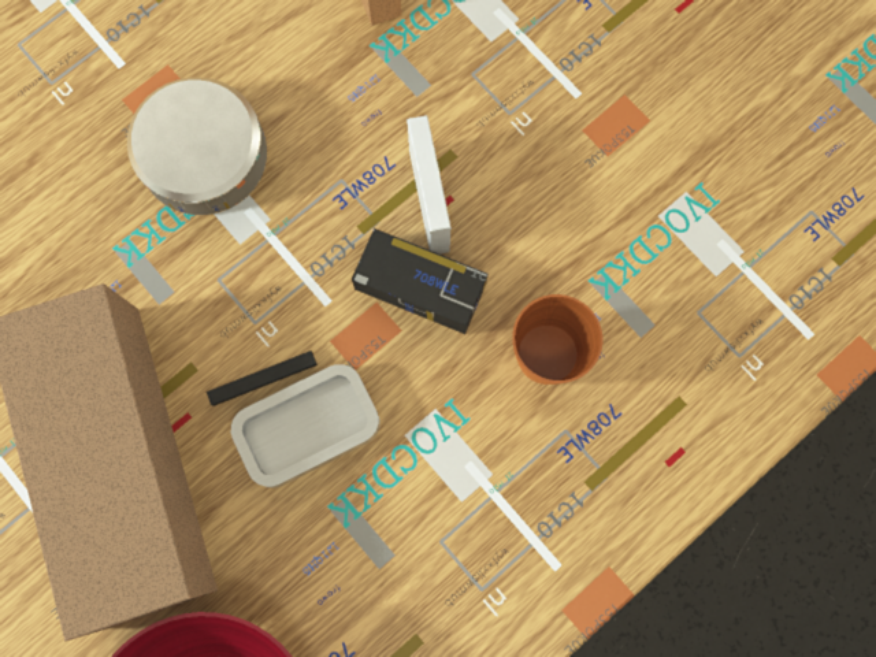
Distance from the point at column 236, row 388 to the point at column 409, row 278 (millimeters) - 130 mm
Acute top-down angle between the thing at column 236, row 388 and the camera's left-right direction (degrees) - 22 deg
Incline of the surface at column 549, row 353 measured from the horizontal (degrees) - 0 deg
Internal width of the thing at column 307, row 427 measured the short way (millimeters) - 38 mm
